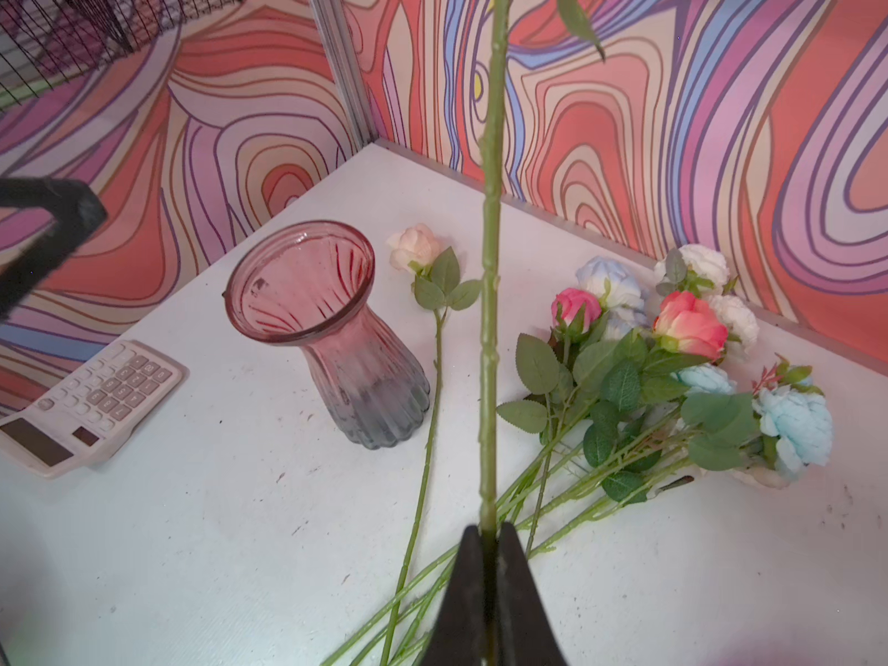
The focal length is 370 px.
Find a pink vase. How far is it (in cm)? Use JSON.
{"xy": [329, 340], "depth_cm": 25.1}
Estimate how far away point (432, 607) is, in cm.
32.9
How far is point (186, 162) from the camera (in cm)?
53.8
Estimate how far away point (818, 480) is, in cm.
36.6
